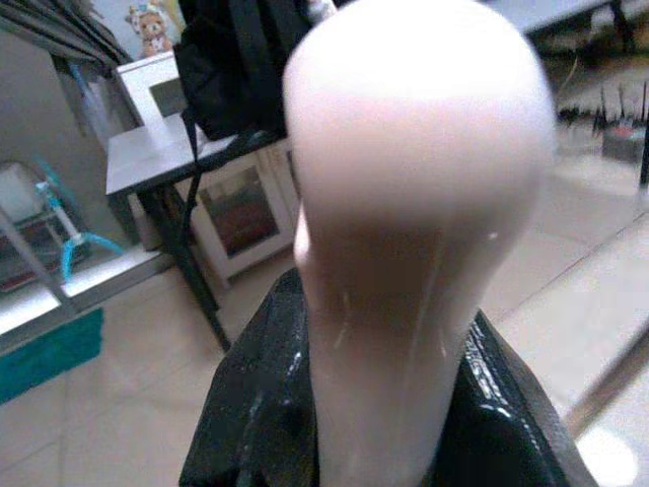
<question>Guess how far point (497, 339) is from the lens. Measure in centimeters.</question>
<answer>approx. 6.9cm</answer>
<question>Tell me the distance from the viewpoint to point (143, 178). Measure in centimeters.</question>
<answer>approx. 72.8cm</answer>
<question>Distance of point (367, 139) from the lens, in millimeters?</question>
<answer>approx. 49mm</answer>
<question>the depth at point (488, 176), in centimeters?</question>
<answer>approx. 5.0cm</answer>
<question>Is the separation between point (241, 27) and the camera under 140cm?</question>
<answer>yes</answer>
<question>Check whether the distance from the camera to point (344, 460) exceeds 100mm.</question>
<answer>no</answer>
